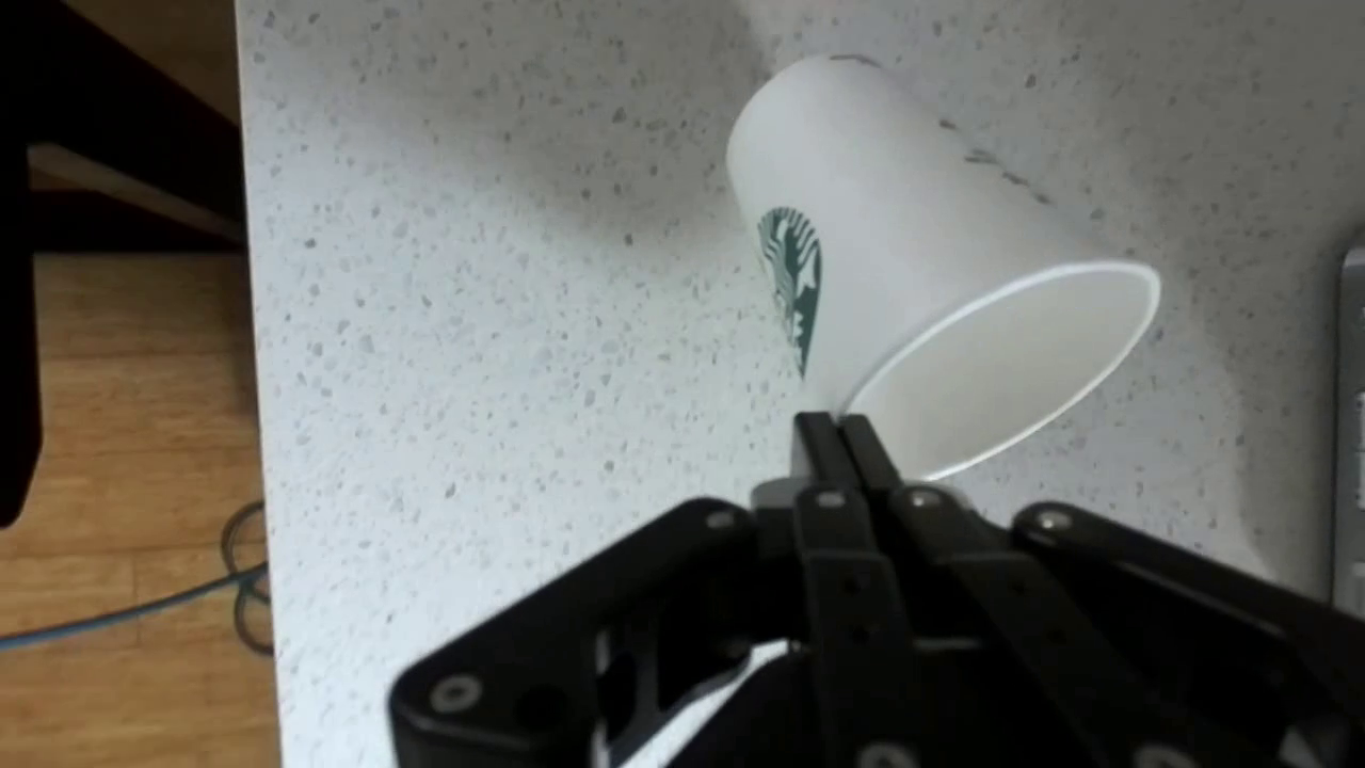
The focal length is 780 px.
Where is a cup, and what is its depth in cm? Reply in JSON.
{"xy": [905, 235], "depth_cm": 15.7}
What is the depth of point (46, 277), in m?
1.076
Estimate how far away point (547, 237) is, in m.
0.252
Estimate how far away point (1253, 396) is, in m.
0.283
